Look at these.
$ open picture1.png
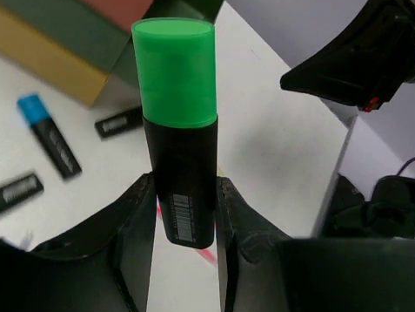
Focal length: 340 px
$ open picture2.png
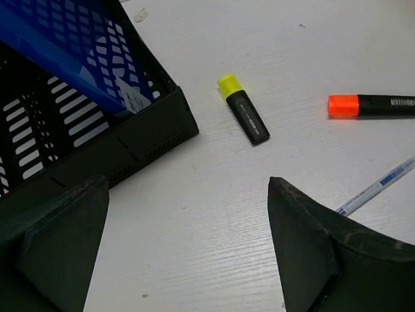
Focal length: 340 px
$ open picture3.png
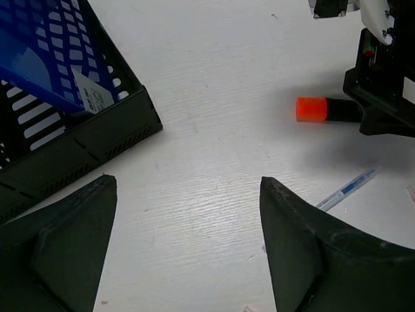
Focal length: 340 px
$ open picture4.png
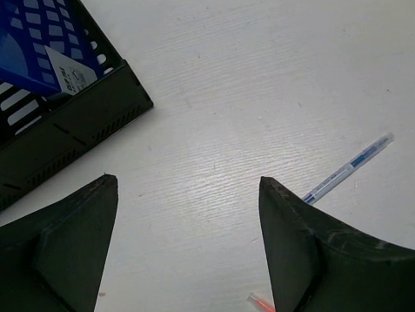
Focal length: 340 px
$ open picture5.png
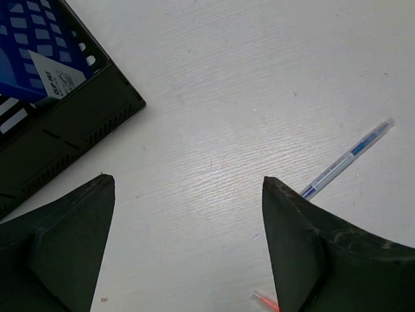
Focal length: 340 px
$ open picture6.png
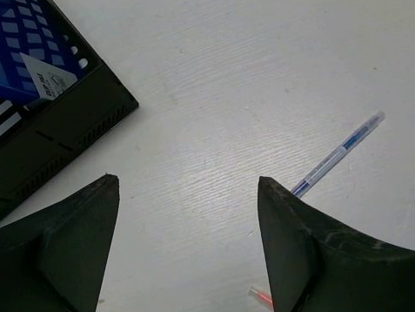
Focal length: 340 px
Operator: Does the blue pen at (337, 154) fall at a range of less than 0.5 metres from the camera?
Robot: yep
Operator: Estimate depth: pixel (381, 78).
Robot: 0.342 metres
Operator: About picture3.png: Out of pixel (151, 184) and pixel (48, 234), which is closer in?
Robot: pixel (48, 234)
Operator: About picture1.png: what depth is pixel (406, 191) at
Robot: 0.494 metres
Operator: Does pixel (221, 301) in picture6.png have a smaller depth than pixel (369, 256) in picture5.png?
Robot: nope
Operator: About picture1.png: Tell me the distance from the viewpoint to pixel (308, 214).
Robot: 0.574 metres
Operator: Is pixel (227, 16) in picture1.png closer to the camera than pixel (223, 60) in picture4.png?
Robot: nope
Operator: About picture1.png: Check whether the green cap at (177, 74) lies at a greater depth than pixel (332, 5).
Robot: nope
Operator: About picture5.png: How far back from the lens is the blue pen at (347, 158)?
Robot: 0.326 metres
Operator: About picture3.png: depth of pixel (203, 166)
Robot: 0.395 metres
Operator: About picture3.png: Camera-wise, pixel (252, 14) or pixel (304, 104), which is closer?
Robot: pixel (304, 104)
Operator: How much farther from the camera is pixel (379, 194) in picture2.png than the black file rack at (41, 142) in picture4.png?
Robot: 0.050 metres
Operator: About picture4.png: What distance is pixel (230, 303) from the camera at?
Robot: 0.319 metres
